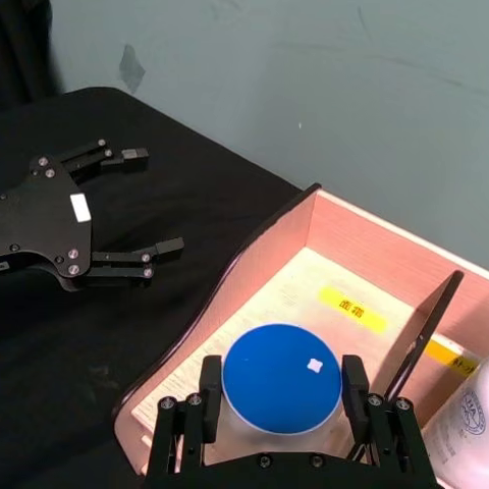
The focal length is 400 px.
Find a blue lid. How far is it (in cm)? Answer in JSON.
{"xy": [281, 380], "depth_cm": 15.7}
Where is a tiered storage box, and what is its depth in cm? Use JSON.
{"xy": [368, 246], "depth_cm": 27.7}
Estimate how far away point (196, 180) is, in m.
0.515
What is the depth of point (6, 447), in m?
0.272
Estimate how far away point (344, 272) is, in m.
0.299
